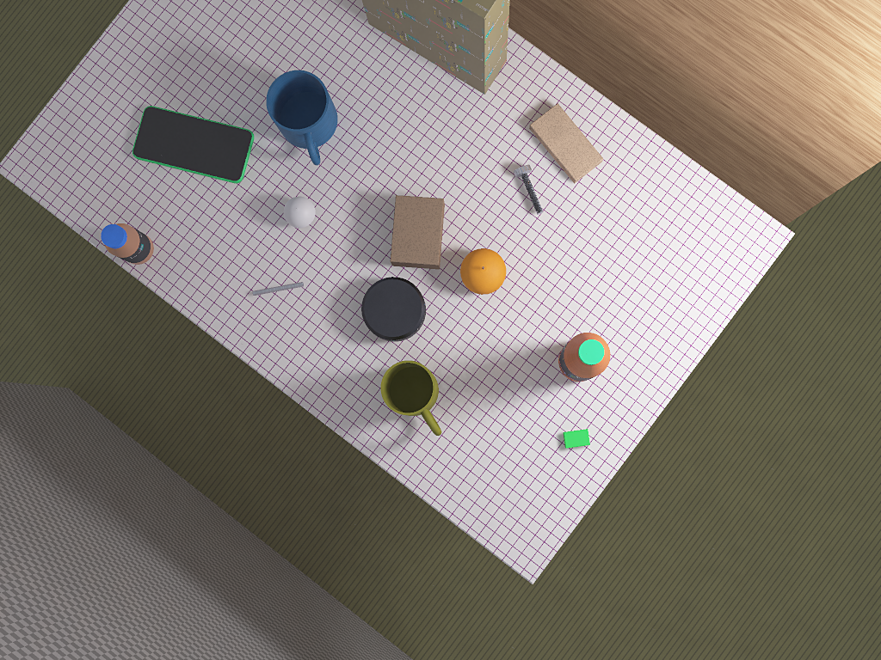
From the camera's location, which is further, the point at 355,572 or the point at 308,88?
the point at 355,572

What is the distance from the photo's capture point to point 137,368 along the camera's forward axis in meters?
2.418

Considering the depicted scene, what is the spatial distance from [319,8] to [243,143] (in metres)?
0.220

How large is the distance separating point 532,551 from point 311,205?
549 millimetres

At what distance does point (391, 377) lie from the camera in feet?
4.854

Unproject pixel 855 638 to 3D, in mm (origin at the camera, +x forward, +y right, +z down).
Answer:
(2307, 859, 638)

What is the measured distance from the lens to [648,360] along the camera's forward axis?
4.911 feet

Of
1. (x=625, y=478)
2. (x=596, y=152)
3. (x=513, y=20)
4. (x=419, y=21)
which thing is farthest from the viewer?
(x=625, y=478)

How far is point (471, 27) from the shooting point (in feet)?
4.286

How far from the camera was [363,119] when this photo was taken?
60.71 inches

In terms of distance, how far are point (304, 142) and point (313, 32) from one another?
0.169 m

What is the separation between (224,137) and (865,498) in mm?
1555

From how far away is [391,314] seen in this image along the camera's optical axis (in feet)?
4.860

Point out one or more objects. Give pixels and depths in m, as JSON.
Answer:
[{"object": "block", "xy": [576, 438], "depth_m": 1.481}, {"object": "mug", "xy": [411, 391], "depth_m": 1.502}]

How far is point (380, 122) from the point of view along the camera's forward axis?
5.055 feet

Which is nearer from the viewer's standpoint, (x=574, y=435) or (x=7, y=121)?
(x=574, y=435)

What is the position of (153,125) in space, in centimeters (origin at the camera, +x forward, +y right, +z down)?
(154.5, -39.7, -28.3)

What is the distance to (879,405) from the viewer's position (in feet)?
7.700
